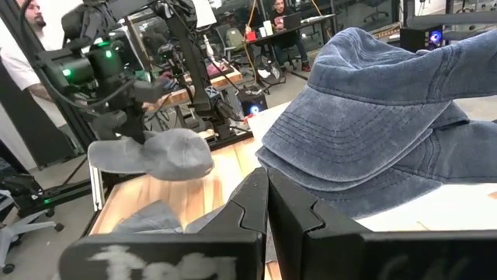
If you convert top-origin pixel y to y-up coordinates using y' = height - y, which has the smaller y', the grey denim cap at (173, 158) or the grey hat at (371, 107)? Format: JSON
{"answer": "the grey denim cap"}
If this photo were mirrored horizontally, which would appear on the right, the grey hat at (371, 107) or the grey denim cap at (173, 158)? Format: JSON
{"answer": "the grey denim cap"}
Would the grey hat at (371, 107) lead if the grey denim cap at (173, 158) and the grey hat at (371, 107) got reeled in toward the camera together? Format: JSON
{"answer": "yes"}
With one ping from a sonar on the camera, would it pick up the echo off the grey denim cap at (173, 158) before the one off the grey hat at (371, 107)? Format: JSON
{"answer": "no"}
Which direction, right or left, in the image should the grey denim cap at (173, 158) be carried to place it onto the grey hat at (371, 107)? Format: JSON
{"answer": "right"}
